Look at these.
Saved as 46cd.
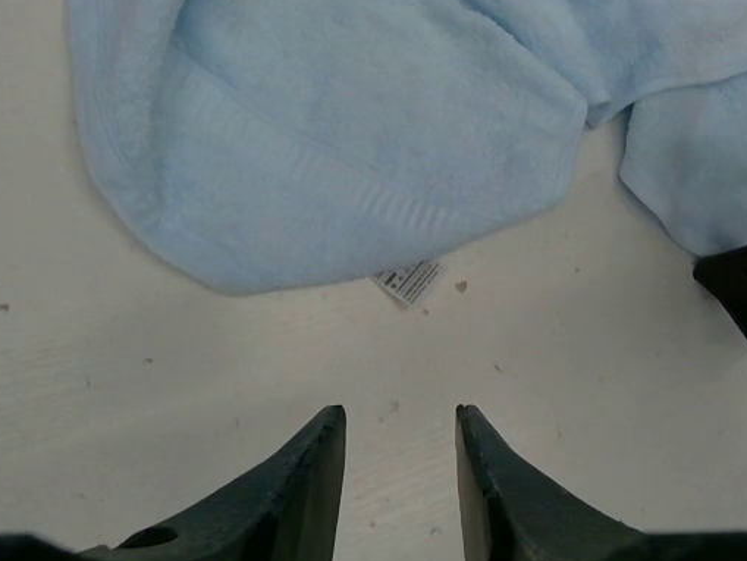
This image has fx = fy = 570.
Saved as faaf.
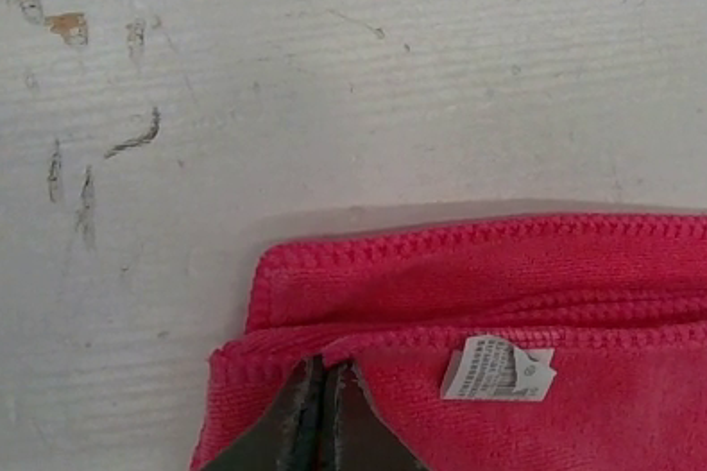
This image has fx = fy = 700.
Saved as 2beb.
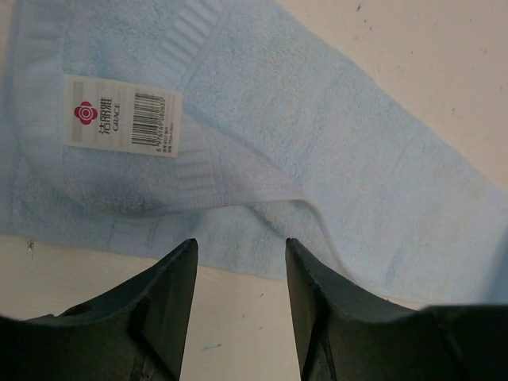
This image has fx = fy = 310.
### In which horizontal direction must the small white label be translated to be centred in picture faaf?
left

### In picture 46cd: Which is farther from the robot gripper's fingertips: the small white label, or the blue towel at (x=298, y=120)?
blue towel

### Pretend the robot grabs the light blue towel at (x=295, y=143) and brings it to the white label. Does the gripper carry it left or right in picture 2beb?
left

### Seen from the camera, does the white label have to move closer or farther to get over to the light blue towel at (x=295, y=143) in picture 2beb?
farther

